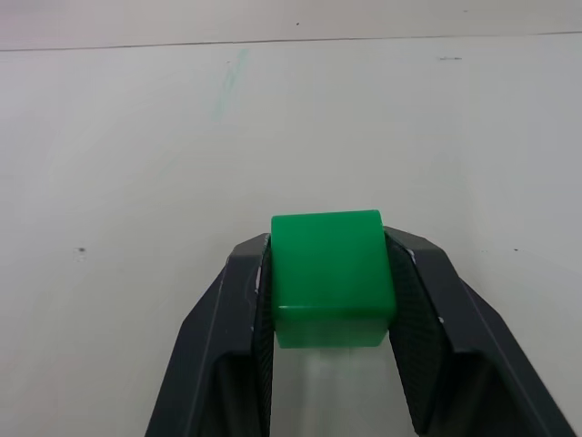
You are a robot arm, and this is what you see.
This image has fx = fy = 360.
What's the range from the camera to the surface at (406, 336), in centimetres? Leave out the unit.
Answer: 7.2
What's the range from the camera to the surface at (444, 307), in centimetres? Leave out the unit.
Answer: 6.1
What's the range from the camera to the surface at (204, 119), in centimetres? Leave out the unit.
Answer: 15.3
What's the range from the camera to the green cube at (330, 272), in centimetres? Leave out the unit.
Answer: 8.0
What's the range from the camera to the surface at (434, 329), in centimetres? Leave out the unit.
Answer: 6.0
What's the range from the camera to the surface at (263, 269), in centimetres? Leave out the unit.
Answer: 7.4
The surface at (484, 257) and the surface at (429, 417): which of them is farther from the lens?
Answer: surface at (484, 257)
